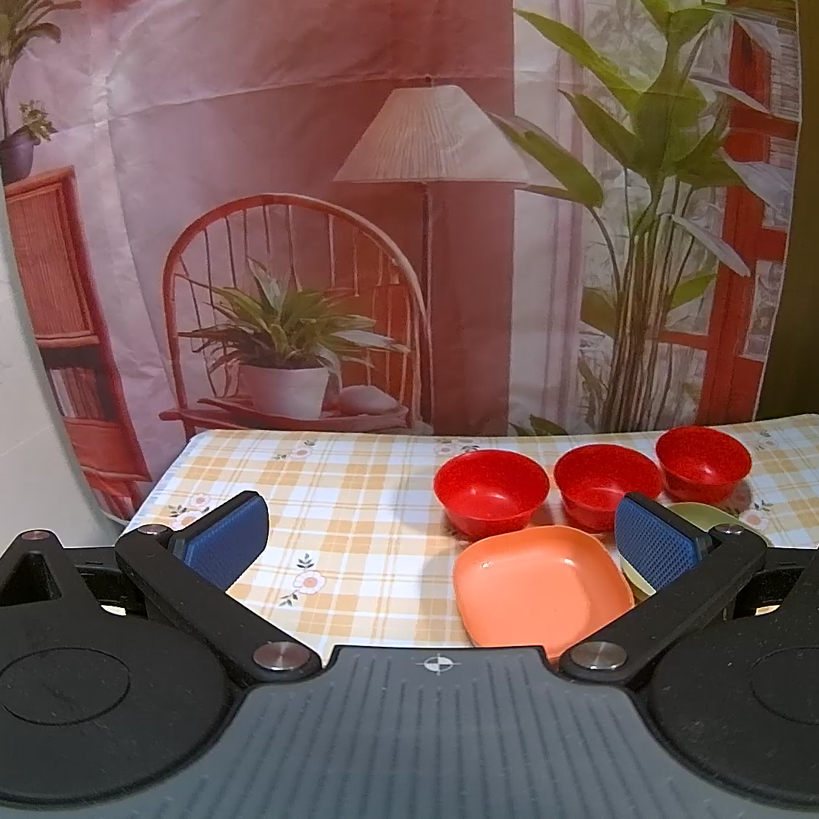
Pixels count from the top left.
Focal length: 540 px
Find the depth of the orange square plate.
Roughly 42.6 cm.
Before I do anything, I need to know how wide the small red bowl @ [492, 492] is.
Just about 10.7 cm.
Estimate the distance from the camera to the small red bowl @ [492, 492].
53.5 cm, roughly.
